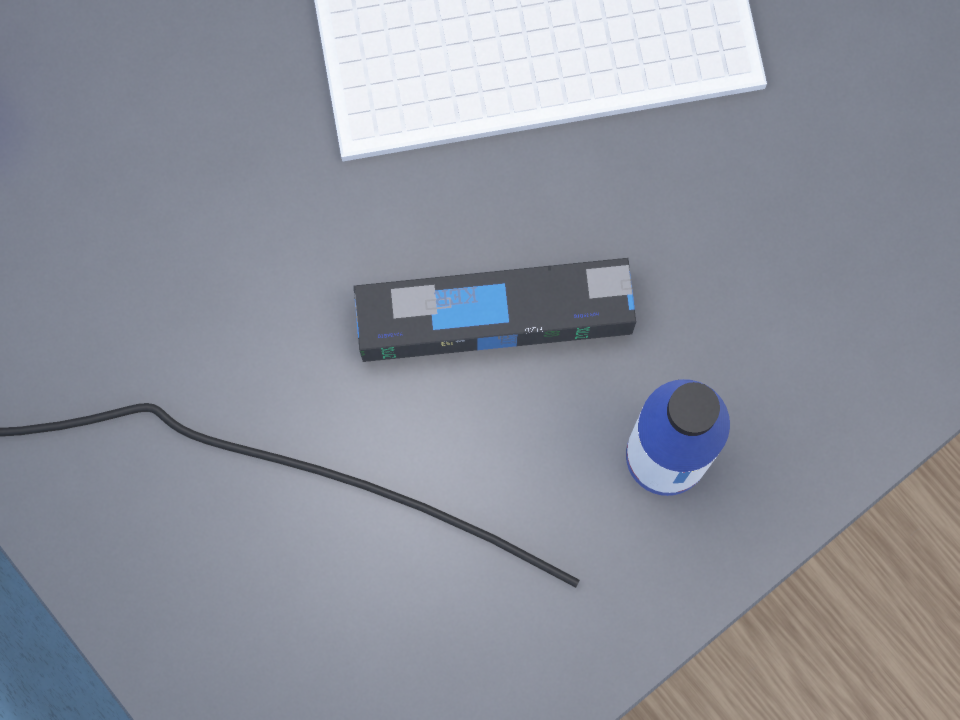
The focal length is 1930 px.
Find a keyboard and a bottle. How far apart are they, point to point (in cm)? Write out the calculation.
Keyboard: pixel (522, 64), depth ≈ 134.4 cm
Bottle: pixel (677, 437), depth ≈ 115.2 cm
Gap in the image plane ≈ 26.7 cm
Depth gap = 134.4 - 115.2 = 19.2 cm
Straight-line distance = sqrt(gap in the image plane^2 + depth gap^2) = sqrt(26.7^2 + 19.2^2) = 32.9 cm
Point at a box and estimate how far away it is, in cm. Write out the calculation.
Pixel: (494, 309)
Opposite edges: (357, 323), (632, 295)
Span in pixels = sqrt((632 - 357)^2 + (323 - 295)^2) = 276 px
Actual span ≈ 18.4 cm
Depth = focal length * actual span / span in pixels = 1930 * 18.4 / 276 = 128.7 cm
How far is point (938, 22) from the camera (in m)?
1.367
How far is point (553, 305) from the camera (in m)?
1.285
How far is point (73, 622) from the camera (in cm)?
128.1
